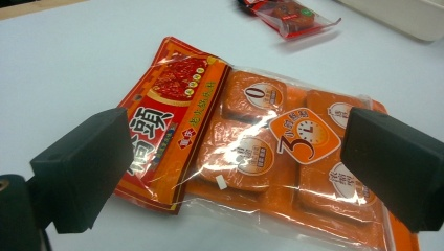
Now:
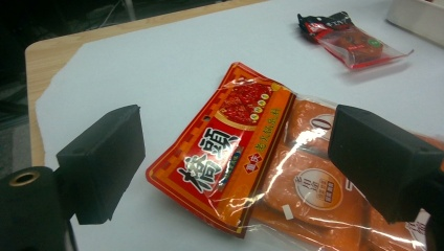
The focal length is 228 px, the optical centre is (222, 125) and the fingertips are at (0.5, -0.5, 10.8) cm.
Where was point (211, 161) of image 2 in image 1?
[143, 141]
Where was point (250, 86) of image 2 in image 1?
[185, 61]
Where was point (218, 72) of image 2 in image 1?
[152, 50]
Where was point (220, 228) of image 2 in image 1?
[152, 208]
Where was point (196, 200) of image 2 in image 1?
[126, 183]
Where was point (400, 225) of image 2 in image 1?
[325, 178]
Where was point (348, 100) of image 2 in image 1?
[283, 70]
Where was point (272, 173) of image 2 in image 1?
[207, 146]
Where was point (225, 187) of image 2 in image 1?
[158, 166]
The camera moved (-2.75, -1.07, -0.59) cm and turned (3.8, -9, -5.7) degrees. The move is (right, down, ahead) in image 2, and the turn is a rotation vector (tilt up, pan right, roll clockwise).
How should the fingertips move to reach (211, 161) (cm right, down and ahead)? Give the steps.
Match in image 1: (143, 141)
Lens distortion: small
With the camera's turn undone = (143, 141) rotated by (-3.8, 9, 5.7) degrees = (179, 149)
Parallax in x = 179 - 211 = -32 px
Pixels from centre = 179 - 222 = -43 px
Depth = (focal length · move right - pixels from centre · move ahead) / parallax = (228 · (-2.75) - (-43) · (-0.59)) / (-32) = (-627 - 25.37) / (-32) = -652.37 / (-32) = 20.4 cm
Right of the camera = (x - centre x) · depth / focal length = (211 - 222) · 20.4 / 228 = -1.0 cm
Down from the camera = (y - centre y) · depth / focal length = (161 - 125) · 20.4 / 228 = 3.2 cm
Offset = (right, down, depth) - fingertips = (-1.0, 3.2, 20.4) - (0.5, -0.5, 10.8) = (-1.5, 3.7, 9.6) cm
Between the fingers? no
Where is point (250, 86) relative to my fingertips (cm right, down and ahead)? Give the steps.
Match in image 1: (185, 61)
Lens distortion: small
With the camera's turn undone = (185, 61) rotated by (-3.8, 9, 5.7) degrees = (227, 76)
Parallax in x = 227 - 250 = -23 px
Pixels from centre = 227 - 222 = 5 px
Depth = (focal length · move right - pixels from centre · move ahead) / parallax = (228 · (-2.75) - 5 · (-0.59)) / (-23) = (-627 - (-2.95)) / (-23) = -624.05 / (-23) = 27.1 cm
Right of the camera = (x - centre x) · depth / focal length = (250 - 222) · 27.1 / 228 = 3.3 cm
Down from the camera = (y - centre y) · depth / focal length = (86 - 125) · 27.1 / 228 = -4.6 cm
Offset = (right, down, depth) - fingertips = (3.3, -4.6, 27.1) - (0.5, -0.5, 10.8) = (2.8, -4.1, 16.3) cm
Between the fingers? no
